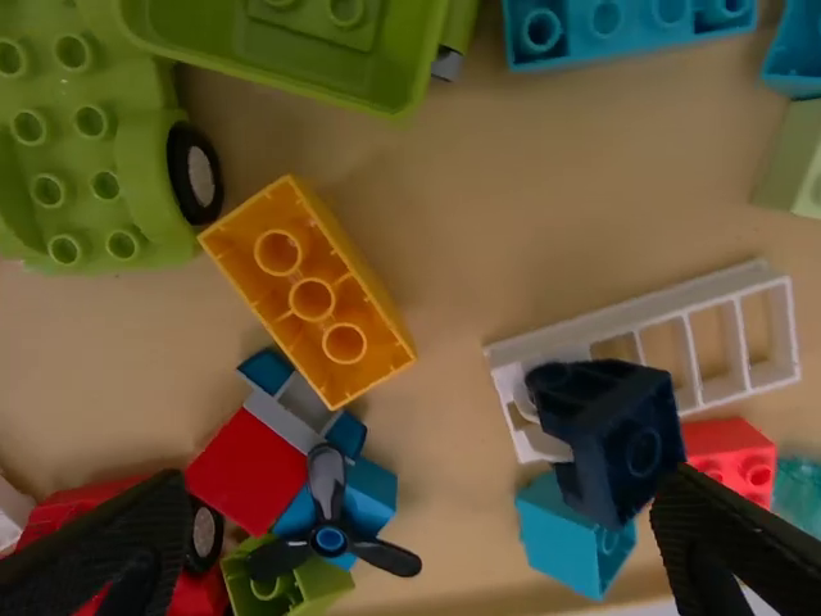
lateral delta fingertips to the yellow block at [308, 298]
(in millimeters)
left 34mm
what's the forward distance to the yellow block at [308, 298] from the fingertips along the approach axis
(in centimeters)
about 6.7cm
